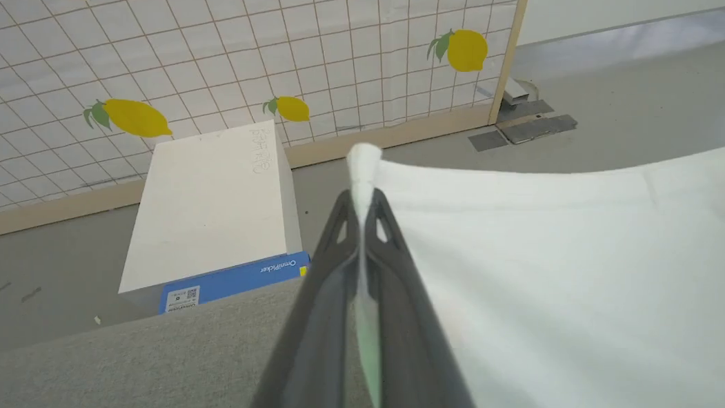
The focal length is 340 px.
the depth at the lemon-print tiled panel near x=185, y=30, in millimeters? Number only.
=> 465
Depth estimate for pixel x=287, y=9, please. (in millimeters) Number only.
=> 480
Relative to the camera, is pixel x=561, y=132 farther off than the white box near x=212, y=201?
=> yes
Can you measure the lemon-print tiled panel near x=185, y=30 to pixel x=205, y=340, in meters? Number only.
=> 0.467
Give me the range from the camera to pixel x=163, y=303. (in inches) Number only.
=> 17.1
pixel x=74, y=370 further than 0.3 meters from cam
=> no
